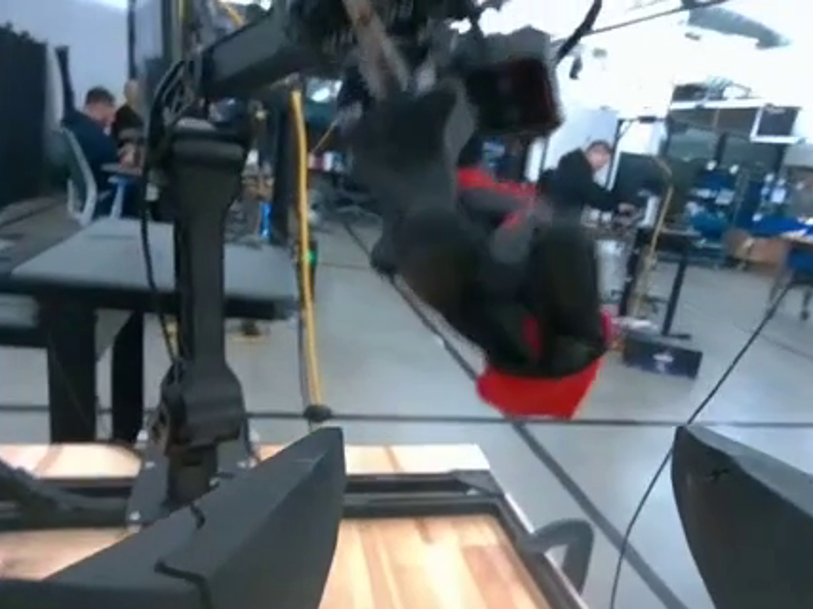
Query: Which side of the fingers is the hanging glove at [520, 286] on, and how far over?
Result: Right by 0.017 metres.
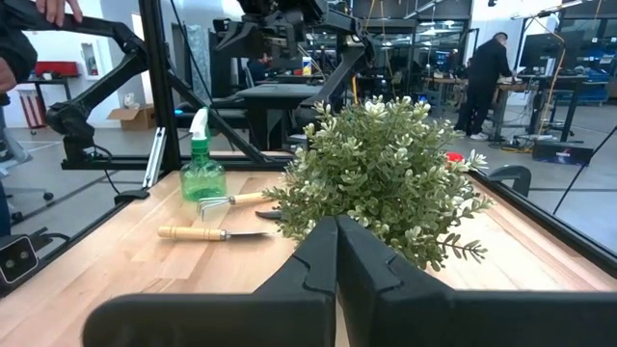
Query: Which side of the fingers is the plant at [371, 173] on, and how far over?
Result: Right by 0.040 metres.
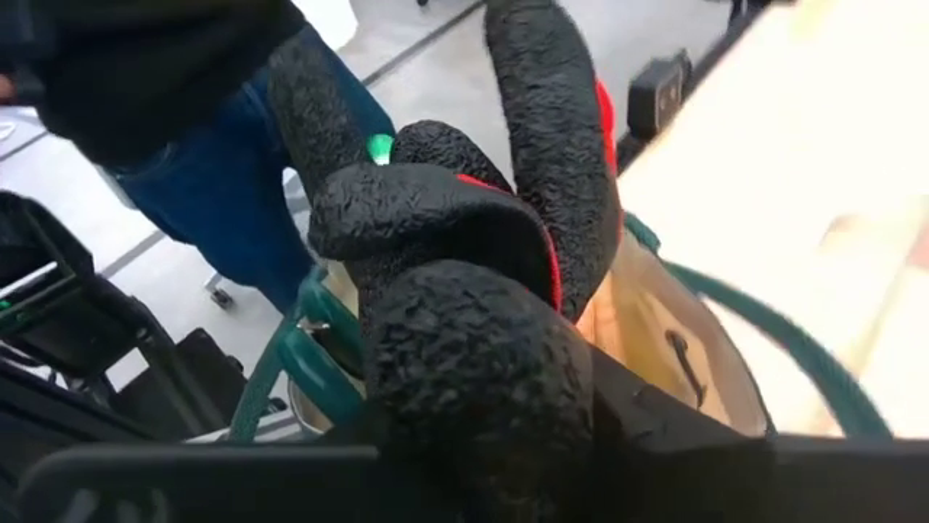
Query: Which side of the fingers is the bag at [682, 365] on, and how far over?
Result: Right by 0.064 metres.
